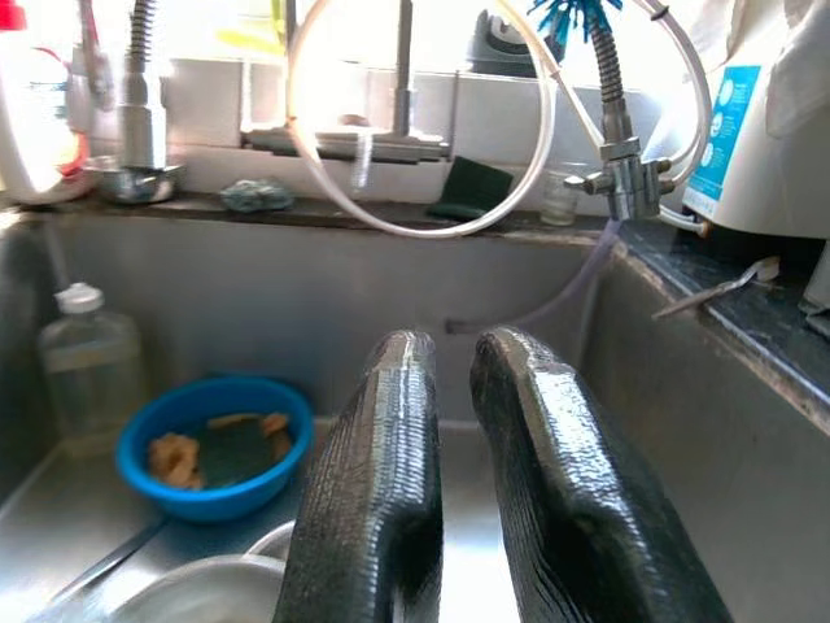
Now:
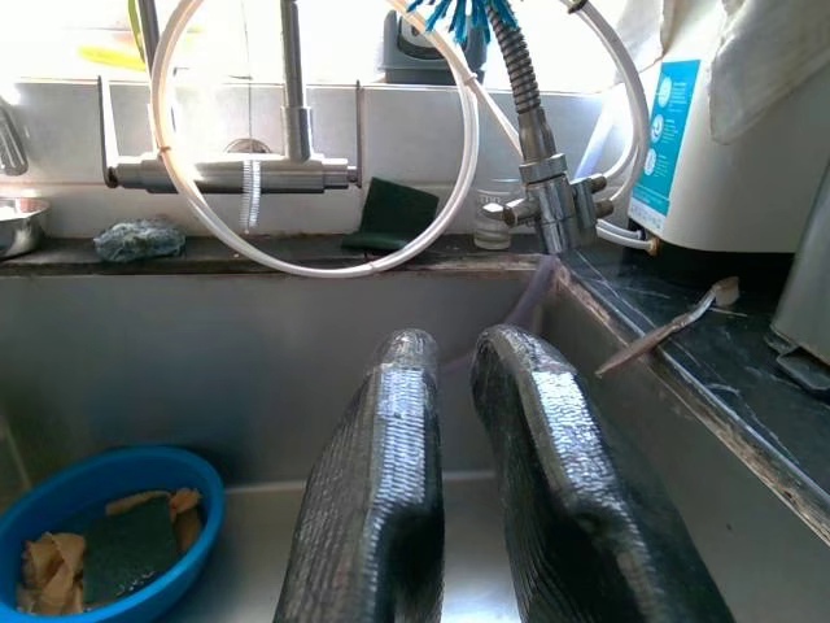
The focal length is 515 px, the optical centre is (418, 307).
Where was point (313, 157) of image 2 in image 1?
[411, 133]
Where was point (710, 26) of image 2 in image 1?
[772, 37]
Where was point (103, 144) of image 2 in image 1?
[239, 113]
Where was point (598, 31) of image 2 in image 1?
[674, 36]
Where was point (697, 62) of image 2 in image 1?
[757, 68]
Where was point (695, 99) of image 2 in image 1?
[753, 99]
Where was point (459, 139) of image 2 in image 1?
[536, 126]
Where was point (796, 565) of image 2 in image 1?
[805, 458]
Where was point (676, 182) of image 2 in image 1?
[730, 171]
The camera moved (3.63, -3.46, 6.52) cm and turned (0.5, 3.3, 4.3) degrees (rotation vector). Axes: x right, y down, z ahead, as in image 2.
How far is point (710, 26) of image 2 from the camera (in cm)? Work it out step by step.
Match in image 1: (772, 37)
Lens distortion: small
Corrected for the turn = (772, 37) rotated by (-0.5, -3.3, -4.3) degrees = (709, 28)
Disparity in y = 28 - 26 = 2 px, too small to triangulate
Estimated depth ≈ 30.7 cm
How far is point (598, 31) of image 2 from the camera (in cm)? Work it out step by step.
Match in image 1: (674, 36)
Lens distortion: small
Corrected for the turn = (674, 36) rotated by (-0.5, -3.3, -4.3) degrees = (617, 32)
Disparity in x = 617 - 598 = 19 px
Pixels from centre = 617 - 418 = 199 px
Depth = (focal length * move right - pixels from centre * move ahead) / disparity = (515 * 3.63 - 199 * 6.52) / 19 = (1869.45 - 1297.48) / 19 = 571.97 / 19 = 30.1 cm
